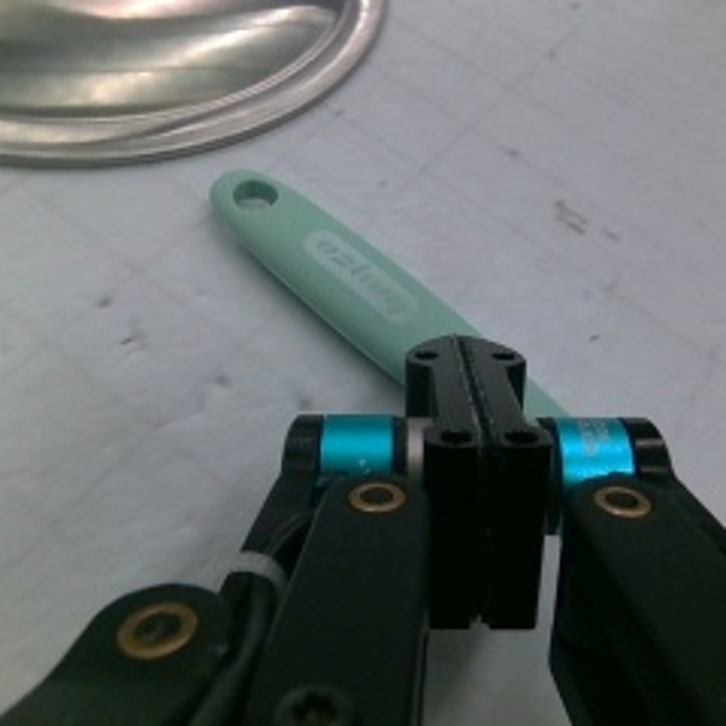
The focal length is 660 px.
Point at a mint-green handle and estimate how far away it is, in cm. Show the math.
Location: (355, 285)
Edge pixels: (309, 305), (363, 239)
Size in pixels = √((363 − 309)² + (305 − 239)²) = 85 px
Physical size ≈ 1.5 cm
Depth = focal length × physical size ÷ size in pixels = 660 × 1.5 ÷ 85 = 11.6 cm
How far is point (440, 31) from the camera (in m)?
0.170
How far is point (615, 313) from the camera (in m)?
0.134
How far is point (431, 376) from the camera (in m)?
0.087
